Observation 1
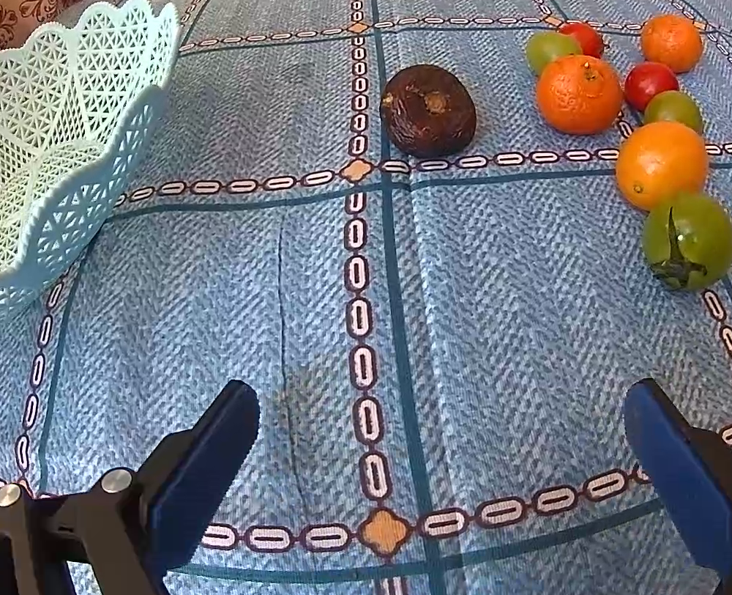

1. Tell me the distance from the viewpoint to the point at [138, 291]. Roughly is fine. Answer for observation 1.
150 mm
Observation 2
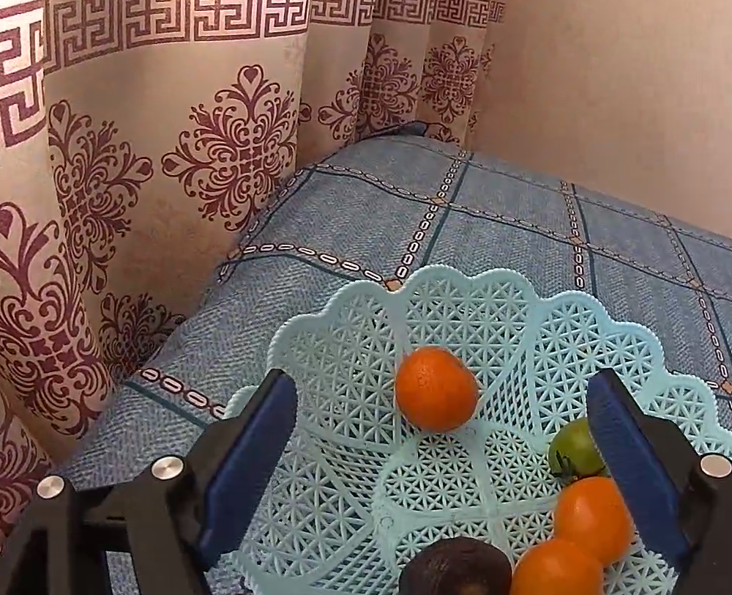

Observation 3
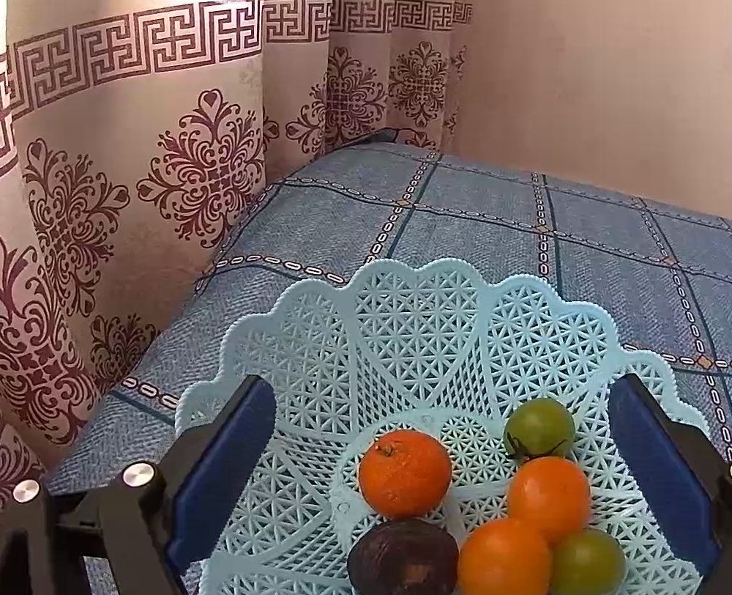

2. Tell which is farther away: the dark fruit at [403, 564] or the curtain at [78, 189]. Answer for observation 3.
the curtain
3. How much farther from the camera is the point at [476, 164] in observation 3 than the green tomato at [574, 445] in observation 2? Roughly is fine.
322 mm
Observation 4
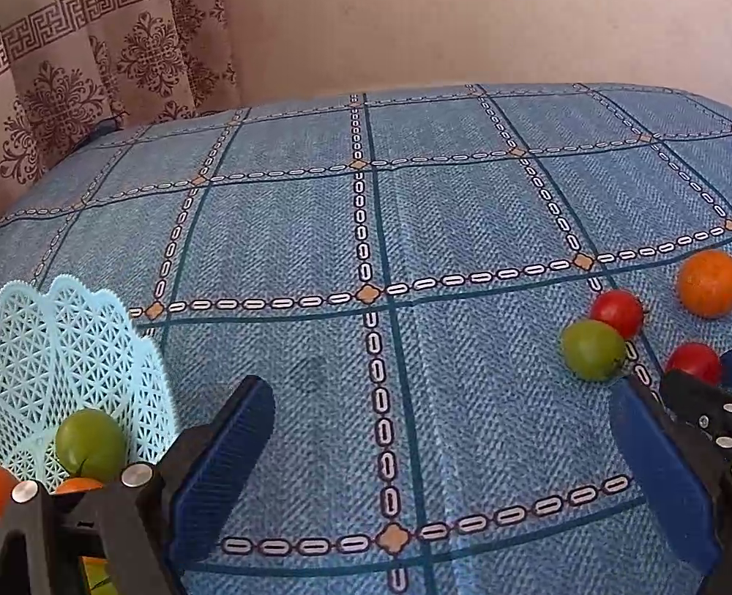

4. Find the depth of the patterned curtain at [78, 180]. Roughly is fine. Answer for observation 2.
256 mm
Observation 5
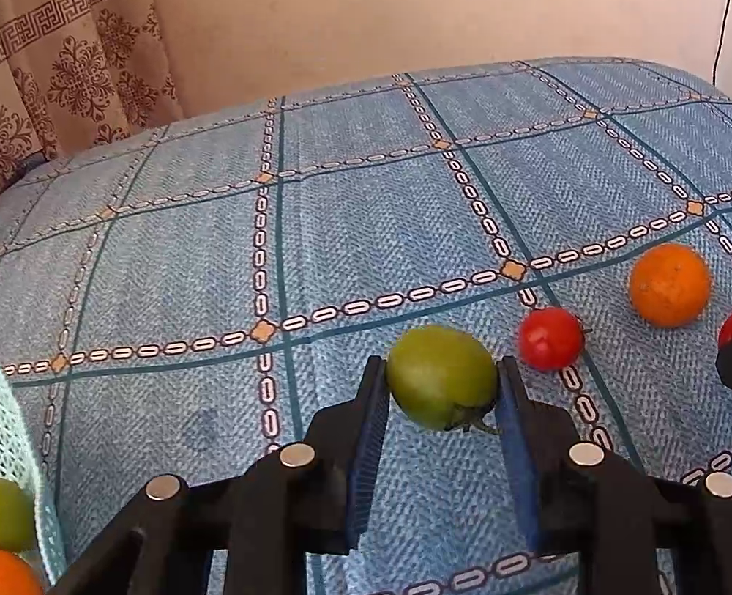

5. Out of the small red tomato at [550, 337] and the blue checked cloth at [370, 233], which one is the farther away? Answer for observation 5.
the blue checked cloth
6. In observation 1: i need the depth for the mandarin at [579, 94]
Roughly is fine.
154 mm
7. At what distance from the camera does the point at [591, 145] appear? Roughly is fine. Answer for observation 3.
967 mm
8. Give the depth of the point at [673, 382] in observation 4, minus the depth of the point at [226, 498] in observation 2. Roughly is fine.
83 mm
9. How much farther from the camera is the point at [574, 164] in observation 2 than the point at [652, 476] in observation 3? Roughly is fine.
925 mm
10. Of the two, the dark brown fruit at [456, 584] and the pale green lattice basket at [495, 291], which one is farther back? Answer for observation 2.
the pale green lattice basket
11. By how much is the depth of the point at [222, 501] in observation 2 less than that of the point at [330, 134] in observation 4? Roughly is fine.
300 mm
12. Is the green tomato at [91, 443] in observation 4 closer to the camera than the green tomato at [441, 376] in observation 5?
no
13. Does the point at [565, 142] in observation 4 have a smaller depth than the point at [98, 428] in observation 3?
no
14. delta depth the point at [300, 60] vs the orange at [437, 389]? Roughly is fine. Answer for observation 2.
133 mm
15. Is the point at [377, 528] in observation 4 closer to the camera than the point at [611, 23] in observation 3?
yes
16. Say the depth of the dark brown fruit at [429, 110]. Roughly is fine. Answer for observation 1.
161 mm
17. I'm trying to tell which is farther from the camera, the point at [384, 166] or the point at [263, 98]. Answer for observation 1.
the point at [263, 98]
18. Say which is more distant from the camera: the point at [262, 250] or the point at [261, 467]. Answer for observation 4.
the point at [262, 250]
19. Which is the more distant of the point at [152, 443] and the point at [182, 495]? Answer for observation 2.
the point at [152, 443]
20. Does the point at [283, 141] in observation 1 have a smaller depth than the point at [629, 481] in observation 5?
no
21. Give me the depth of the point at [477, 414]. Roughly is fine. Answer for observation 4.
190 mm
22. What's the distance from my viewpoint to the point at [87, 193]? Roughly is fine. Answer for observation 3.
297 mm
